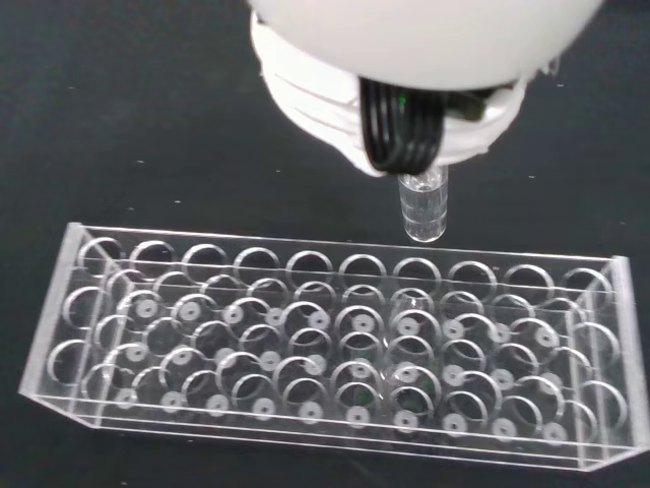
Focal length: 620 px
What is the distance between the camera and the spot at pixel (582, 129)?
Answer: I'd estimate 391mm.
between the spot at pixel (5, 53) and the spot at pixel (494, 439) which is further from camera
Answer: I'd go with the spot at pixel (5, 53).
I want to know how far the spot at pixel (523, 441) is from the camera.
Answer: 310mm or so.
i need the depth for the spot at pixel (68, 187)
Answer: Maybe 386mm.
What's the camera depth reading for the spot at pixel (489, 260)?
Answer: 347mm or so.
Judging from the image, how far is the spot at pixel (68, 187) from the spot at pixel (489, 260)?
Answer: Straight line: 257mm.
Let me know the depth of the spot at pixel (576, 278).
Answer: 339mm or so.
